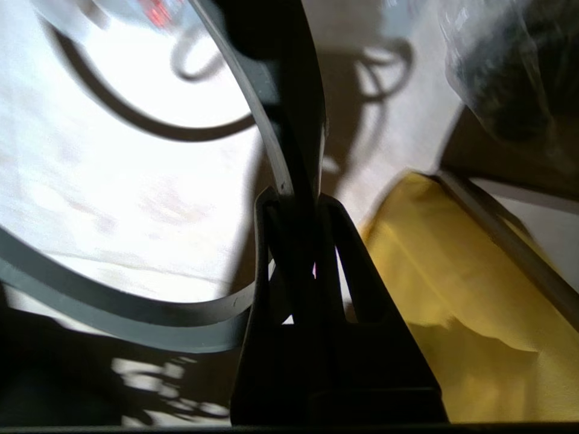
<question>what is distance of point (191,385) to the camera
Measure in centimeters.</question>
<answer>About 69.0 cm.</answer>
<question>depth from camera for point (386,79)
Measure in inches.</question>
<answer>Close to 17.3 in.</answer>
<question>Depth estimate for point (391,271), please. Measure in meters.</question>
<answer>I'd estimate 0.486 m.</answer>
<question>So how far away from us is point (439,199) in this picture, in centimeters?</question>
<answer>I'd say 43.5 cm.</answer>
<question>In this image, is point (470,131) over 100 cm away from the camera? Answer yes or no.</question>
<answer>No</answer>
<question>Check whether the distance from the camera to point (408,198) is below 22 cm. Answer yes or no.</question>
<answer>No</answer>
